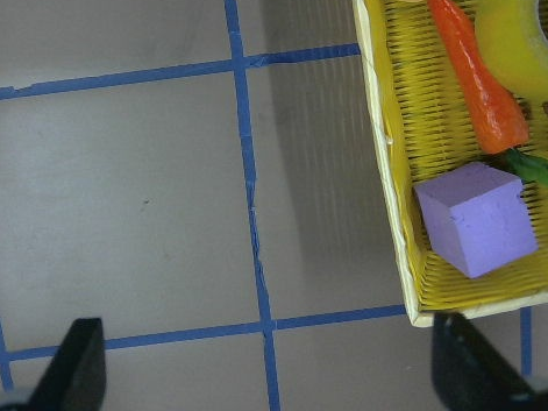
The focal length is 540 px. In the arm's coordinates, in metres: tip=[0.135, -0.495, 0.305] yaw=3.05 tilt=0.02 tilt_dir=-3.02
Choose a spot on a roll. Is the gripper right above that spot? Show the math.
Roll: at (518, 52)
Where the gripper would land: (236, 165)
Error right in the image ~ 0.198 m
Error up in the image ~ 0.086 m
Image right, in the arm's axes = (cos(yaw), sin(yaw)) = (cos(3.05), sin(3.05)) = (-0.996, 0.091)
Image up, in the arm's axes = (-sin(yaw), cos(yaw)) = (-0.091, -0.996)
Move = error right * image right + error up * image up = 0.198 * (-0.996, 0.091) + 0.086 * (-0.091, -0.996) = (-0.205, -0.068) m
Target = tip + move = (0.135, -0.495) + (-0.205, -0.068) = (-0.070, -0.563) m
Distance to move = sqrt((-0.205)**2 + (-0.068)**2) = 0.216 m
Lined up (within 0.02 m)? 0.216 >= 0.02, so no
